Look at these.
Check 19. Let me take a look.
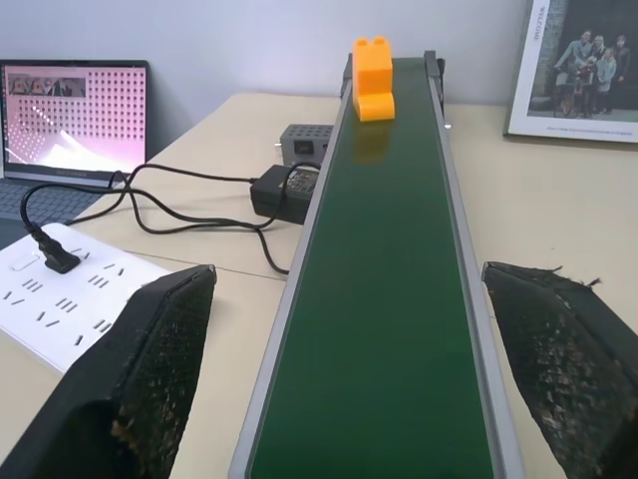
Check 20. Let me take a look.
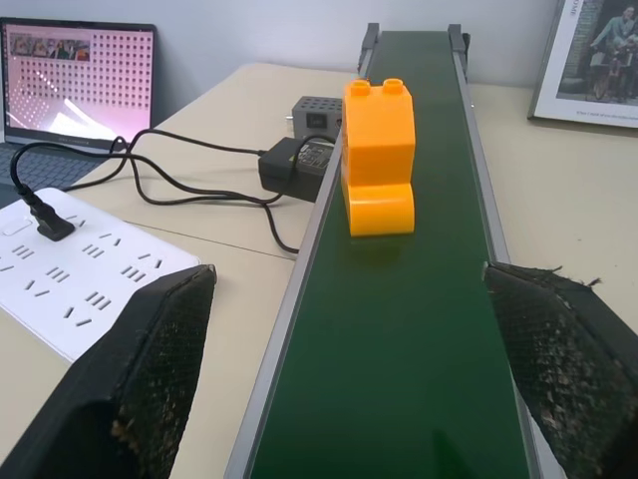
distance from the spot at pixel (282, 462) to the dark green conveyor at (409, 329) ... 0.069 meters
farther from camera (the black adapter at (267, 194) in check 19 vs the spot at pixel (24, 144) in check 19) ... the spot at pixel (24, 144) in check 19
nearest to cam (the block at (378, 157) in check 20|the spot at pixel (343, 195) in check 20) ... the block at (378, 157) in check 20
